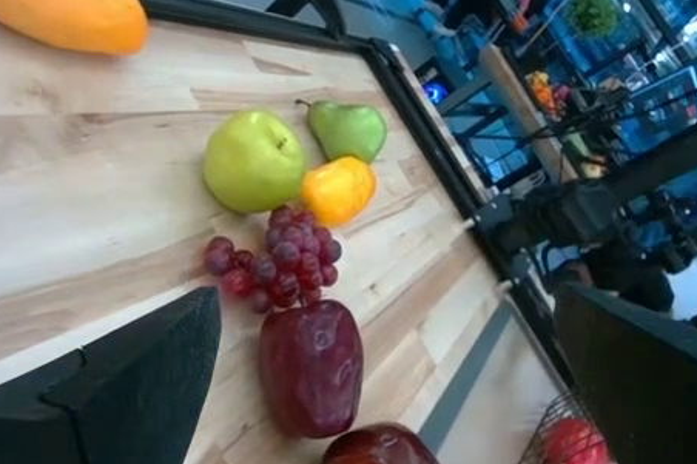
After rotating the image 360 degrees, is the dark maroon apple at pixel (309,338) on the left or right of the red fruit at pixel (575,449)?
Left

Between the red fruit at pixel (575,449) and the dark maroon apple at pixel (309,338), which has the smaller pixel column number, counting from the image's left edge: the red fruit at pixel (575,449) or the dark maroon apple at pixel (309,338)?
The dark maroon apple

